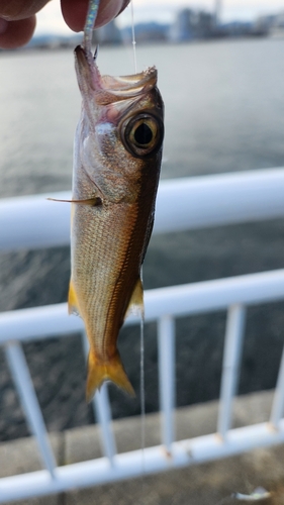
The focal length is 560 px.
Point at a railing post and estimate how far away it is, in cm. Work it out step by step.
Position in the image: (167, 378)
Edges: (166, 315), (169, 452)
Size in the image = sqrt((169 - 166)^2 + (452 - 315)^2) = 137 px
Real size: about 27.0 cm
Depth = focal length * real size / size in the image = 560 * 27.0 / 137 = 110.4 cm
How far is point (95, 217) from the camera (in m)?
0.577
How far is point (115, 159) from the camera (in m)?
0.566
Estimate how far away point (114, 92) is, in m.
0.535
